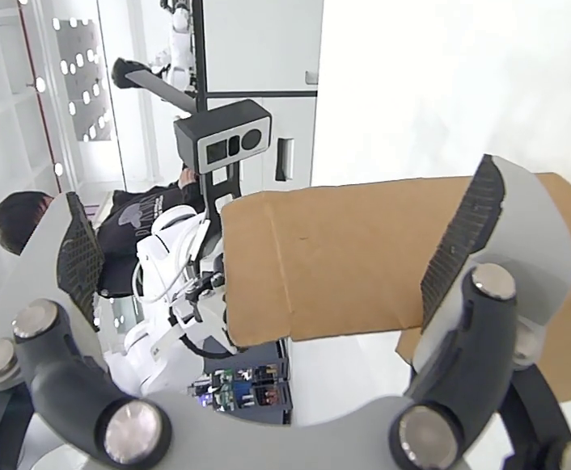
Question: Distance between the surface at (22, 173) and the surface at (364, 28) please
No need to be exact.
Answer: Around 6.55 metres, point to point.

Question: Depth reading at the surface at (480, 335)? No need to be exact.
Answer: Roughly 0.07 metres from the viewpoint.

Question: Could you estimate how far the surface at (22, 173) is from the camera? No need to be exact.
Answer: Around 5.56 metres.

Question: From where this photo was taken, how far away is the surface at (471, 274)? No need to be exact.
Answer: About 0.08 metres.

